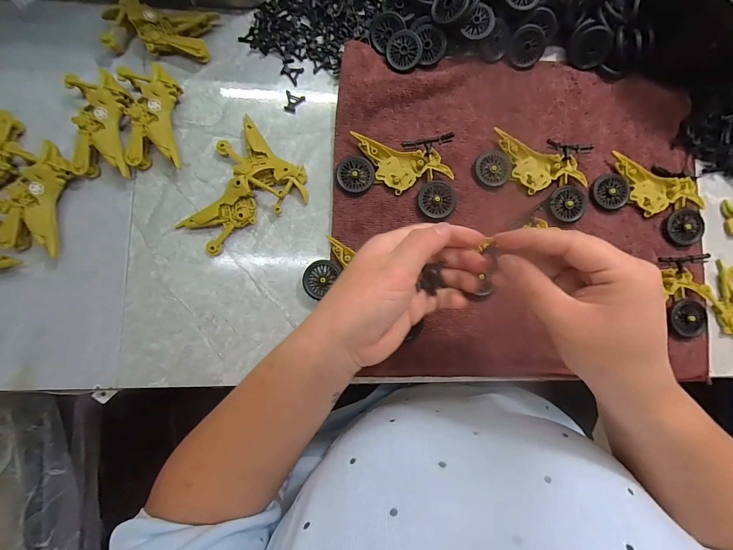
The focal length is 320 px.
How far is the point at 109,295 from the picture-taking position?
0.301 meters

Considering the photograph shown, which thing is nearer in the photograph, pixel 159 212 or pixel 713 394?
pixel 159 212

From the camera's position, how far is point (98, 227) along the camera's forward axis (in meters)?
0.305

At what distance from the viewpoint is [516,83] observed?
1.159 feet

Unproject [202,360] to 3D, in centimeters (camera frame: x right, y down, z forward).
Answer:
(-15.3, 7.9, 30.3)

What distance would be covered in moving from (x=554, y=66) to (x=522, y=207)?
171 millimetres

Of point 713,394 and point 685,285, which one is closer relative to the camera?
point 685,285

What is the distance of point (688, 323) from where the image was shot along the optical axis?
12.76 inches

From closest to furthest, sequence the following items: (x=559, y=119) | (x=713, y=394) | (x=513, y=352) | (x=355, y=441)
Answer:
(x=355, y=441) → (x=513, y=352) → (x=559, y=119) → (x=713, y=394)

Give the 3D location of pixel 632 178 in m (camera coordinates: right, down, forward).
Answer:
(0.280, -0.102, 0.342)

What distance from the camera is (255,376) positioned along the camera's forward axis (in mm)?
222

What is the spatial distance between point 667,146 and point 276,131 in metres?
0.423

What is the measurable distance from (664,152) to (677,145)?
0.019 meters

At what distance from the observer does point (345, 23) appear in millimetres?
343

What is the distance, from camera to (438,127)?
341 mm

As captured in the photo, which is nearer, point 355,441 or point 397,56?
point 355,441

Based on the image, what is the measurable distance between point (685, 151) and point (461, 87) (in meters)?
0.258

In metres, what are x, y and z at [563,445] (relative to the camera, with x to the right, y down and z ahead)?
(0.139, 0.120, 0.228)

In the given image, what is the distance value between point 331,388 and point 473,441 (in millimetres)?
112

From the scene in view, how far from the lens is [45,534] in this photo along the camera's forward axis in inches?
14.46

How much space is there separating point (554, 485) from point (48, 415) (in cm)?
53.0

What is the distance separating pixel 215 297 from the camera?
0.308 metres

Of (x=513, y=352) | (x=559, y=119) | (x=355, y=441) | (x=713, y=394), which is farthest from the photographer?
(x=713, y=394)
